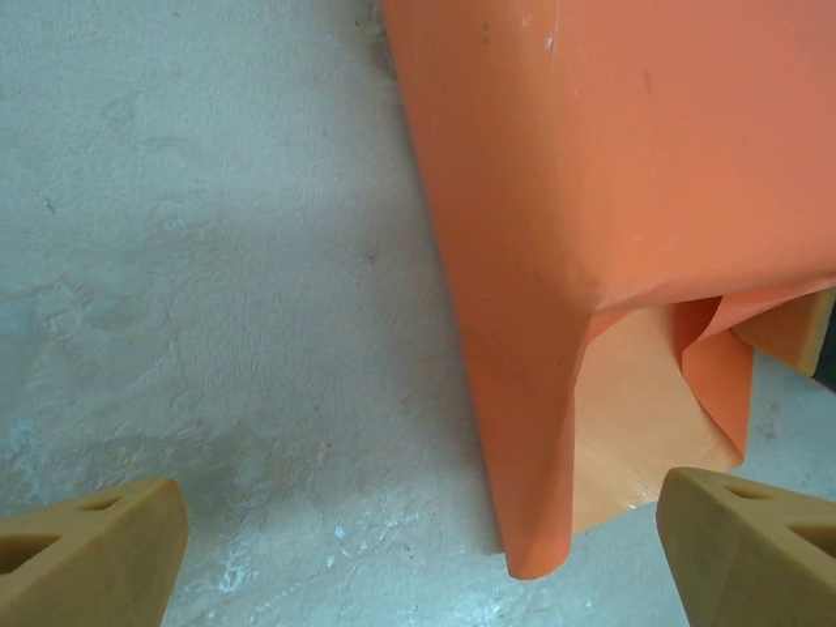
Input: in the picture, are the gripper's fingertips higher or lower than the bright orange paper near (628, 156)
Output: lower
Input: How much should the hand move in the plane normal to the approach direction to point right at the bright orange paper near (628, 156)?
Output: right by 47mm; up by 53mm
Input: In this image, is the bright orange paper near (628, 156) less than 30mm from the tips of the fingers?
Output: no
